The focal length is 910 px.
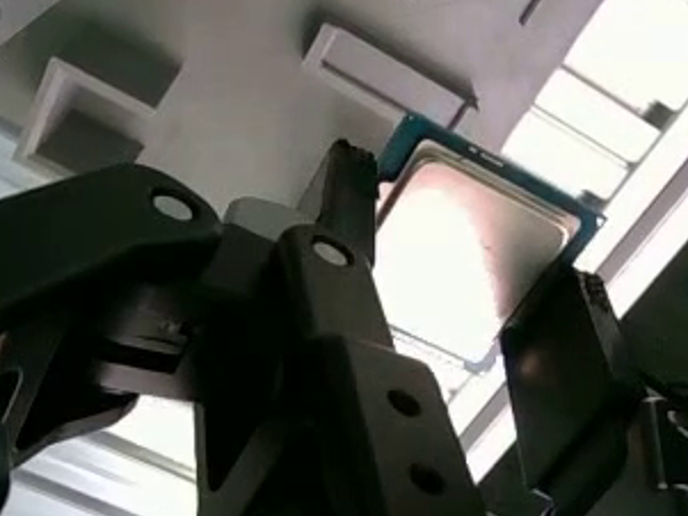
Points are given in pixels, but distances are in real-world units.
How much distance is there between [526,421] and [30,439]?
0.250 ft

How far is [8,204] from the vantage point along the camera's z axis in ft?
0.319

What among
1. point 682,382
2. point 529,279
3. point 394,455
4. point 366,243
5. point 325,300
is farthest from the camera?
point 682,382

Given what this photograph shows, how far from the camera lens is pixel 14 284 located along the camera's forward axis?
3.41 inches

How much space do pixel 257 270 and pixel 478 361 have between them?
0.200 feet

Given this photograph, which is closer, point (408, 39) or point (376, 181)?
point (376, 181)

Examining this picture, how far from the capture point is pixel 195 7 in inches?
11.79

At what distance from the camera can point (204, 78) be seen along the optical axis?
1.020 feet

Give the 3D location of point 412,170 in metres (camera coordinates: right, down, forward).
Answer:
(0.011, -0.013, 0.141)

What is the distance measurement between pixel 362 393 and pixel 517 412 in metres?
0.067

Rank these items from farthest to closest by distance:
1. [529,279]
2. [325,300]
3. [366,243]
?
[529,279], [366,243], [325,300]

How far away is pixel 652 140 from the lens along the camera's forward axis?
1.054ft

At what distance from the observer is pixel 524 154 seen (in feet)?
1.073

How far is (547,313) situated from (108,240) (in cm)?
7.9

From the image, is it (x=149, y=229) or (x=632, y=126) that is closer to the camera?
(x=149, y=229)

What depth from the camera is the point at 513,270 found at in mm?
151

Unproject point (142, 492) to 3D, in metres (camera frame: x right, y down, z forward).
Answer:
(-0.092, 0.108, 0.415)

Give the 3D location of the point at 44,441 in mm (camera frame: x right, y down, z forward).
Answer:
(-33, 21, 101)

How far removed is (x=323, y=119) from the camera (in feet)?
1.036

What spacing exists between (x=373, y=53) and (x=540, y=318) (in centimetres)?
16.4

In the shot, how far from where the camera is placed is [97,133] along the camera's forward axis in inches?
12.30

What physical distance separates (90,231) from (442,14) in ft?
0.720

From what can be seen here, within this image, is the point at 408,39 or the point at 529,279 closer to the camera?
the point at 529,279
